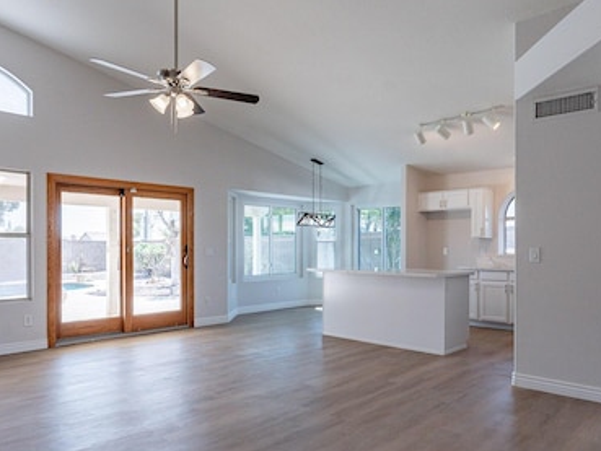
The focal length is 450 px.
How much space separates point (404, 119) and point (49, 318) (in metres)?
5.32

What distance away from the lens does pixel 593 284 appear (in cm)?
333

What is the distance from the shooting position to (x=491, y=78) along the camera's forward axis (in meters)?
4.75

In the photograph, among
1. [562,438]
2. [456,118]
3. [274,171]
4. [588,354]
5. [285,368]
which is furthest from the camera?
[274,171]

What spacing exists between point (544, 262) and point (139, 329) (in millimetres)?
5666

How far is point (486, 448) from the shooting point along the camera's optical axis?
8.48 feet

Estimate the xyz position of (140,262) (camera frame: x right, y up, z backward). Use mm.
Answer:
(-2327, -583, -6976)

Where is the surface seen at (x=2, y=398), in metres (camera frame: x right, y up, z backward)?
(-2.46, -1.46, -3.97)

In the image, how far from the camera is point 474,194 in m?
7.25

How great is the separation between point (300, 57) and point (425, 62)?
140 cm

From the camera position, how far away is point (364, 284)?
5889mm

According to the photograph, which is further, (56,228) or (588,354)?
(56,228)

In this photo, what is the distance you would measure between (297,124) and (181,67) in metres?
1.85

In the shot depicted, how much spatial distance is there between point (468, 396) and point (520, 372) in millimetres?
612

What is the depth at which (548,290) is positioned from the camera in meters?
3.60

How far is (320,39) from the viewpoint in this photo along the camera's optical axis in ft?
15.6

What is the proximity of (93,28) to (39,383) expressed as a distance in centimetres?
384

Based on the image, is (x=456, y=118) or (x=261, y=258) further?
(x=261, y=258)

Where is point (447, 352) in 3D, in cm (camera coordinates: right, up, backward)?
(171, -147, -496)

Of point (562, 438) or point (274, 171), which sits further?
point (274, 171)

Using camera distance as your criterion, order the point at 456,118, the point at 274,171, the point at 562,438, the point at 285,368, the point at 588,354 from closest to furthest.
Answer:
the point at 562,438
the point at 588,354
the point at 285,368
the point at 456,118
the point at 274,171

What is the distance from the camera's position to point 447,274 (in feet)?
16.5

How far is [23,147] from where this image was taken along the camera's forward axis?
5909mm
